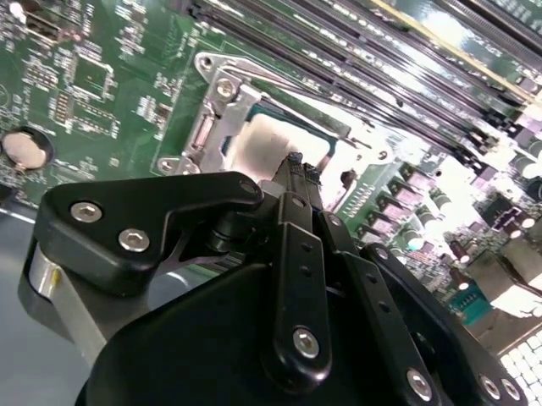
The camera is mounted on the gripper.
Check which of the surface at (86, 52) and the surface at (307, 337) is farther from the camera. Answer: the surface at (86, 52)
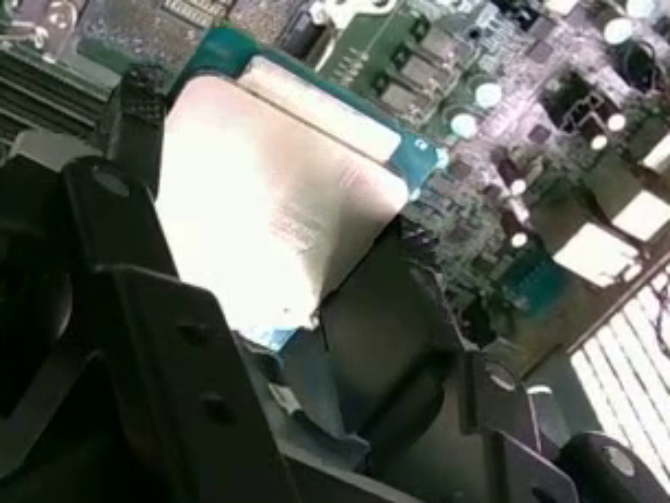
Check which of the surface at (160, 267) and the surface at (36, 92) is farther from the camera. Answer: the surface at (36, 92)
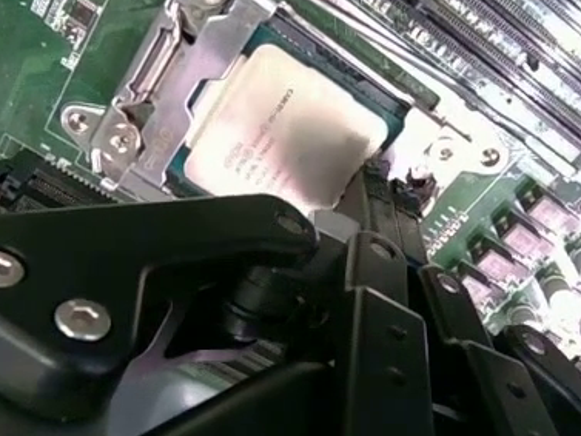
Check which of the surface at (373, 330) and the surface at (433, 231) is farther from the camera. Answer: the surface at (433, 231)
